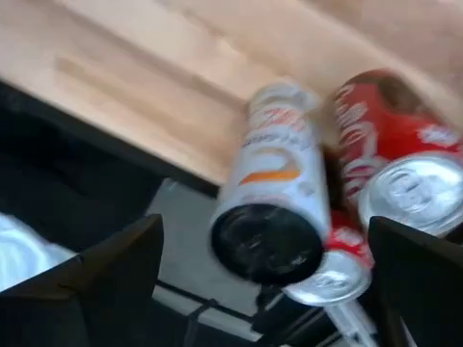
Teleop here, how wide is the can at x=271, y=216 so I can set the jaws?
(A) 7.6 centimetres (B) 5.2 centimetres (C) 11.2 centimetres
B
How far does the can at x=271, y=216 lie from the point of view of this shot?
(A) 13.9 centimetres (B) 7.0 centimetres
A
